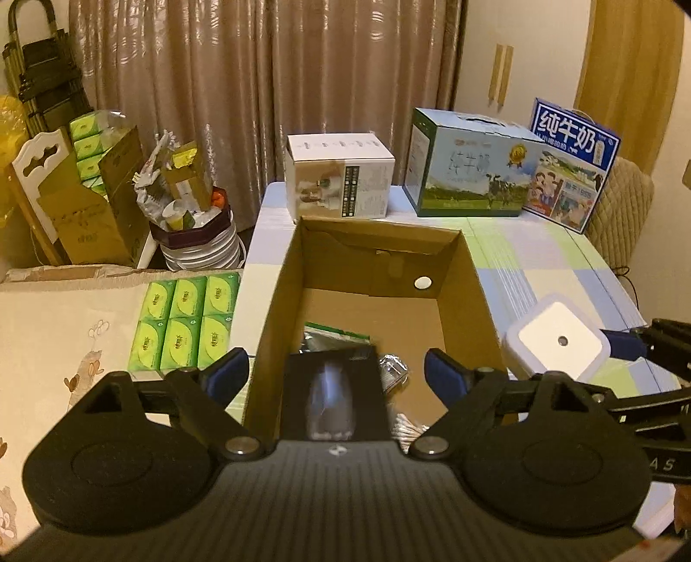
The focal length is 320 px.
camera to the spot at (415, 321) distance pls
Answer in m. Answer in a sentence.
In this image, the depth of the spot at (415, 321) is roughly 0.447 m.
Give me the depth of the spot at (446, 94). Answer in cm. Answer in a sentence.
From the lens, the spot at (446, 94) is about 128.0 cm away.
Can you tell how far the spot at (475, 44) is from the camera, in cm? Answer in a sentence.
The z-distance from the camera to the spot at (475, 44) is 99.0 cm.
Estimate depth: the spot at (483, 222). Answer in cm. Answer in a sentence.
From the viewpoint of this photo, the spot at (483, 222) is 65.2 cm away.
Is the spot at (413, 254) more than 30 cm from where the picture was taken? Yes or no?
yes
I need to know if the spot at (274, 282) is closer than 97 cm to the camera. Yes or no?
yes
